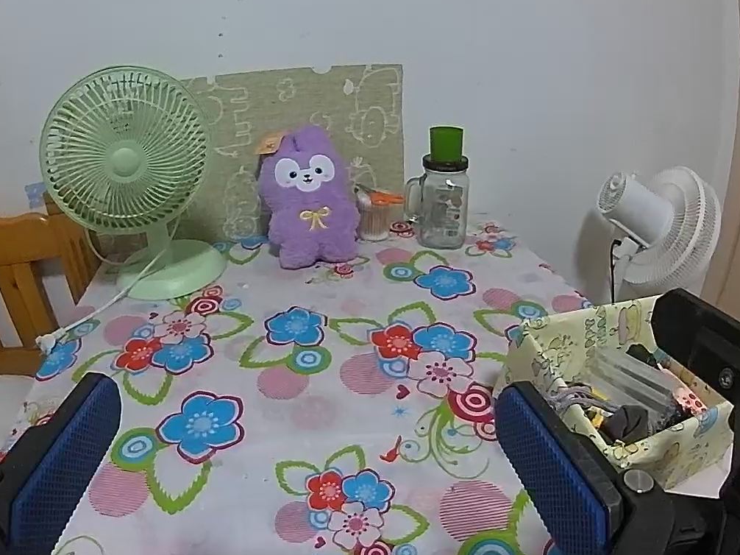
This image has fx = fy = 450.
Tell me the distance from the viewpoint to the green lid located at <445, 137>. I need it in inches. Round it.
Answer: 25in
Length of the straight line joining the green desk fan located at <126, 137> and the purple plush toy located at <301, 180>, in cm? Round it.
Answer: 28cm
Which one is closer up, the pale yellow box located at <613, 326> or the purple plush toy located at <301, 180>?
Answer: the pale yellow box
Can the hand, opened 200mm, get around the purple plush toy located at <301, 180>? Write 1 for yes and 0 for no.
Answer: 1
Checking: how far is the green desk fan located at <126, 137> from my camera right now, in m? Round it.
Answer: 0.49m
